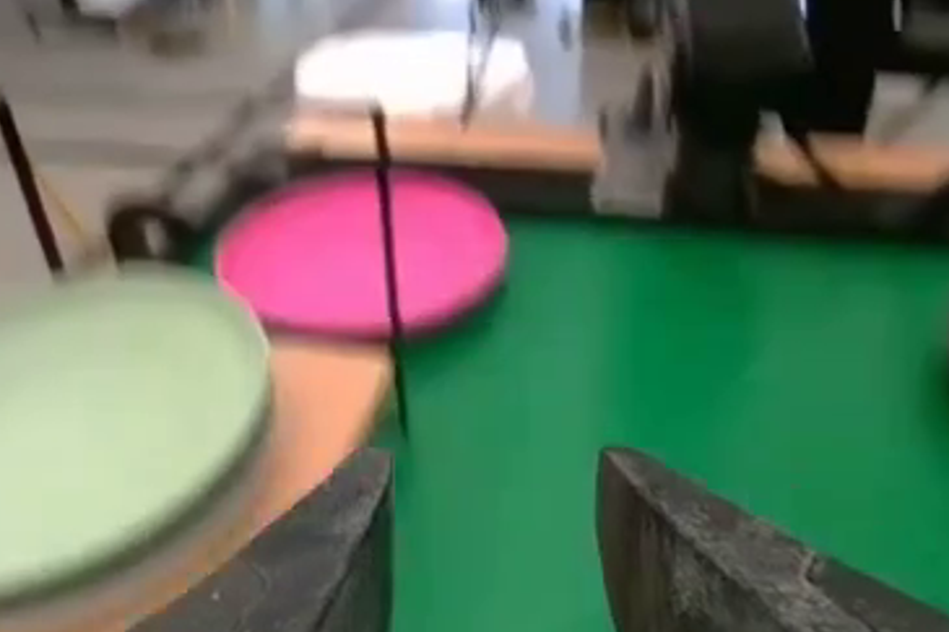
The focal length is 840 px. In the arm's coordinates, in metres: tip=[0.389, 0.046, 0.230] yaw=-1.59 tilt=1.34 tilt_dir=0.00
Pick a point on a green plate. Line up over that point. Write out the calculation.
Green plate: pixel (32, 438)
Spot straight below the gripper: below the image
Offset right in the image ≈ -0.188 m
Offset up in the image ≈ 0.197 m
Image right, in the arm's axes = (cos(yaw), sin(yaw)) = (cos(-1.59), sin(-1.59)) = (-0.019, -1.000)
Image up, in the arm's axes = (-sin(yaw), cos(yaw)) = (1.000, -0.019)
Move = offset right × image right + offset up × image up = -0.188 × (-0.019, -1.000) + 0.197 × (1.000, -0.019) = (0.201, 0.184) m
New position = tip + move = (0.389, 0.046) + (0.201, 0.184) = (0.590, 0.230) m
Length of the move = √(0.201² + 0.184²) = 0.273 m
Lined up before the move (within 0.02 m)? 0.273 ≥ 0.02, so no
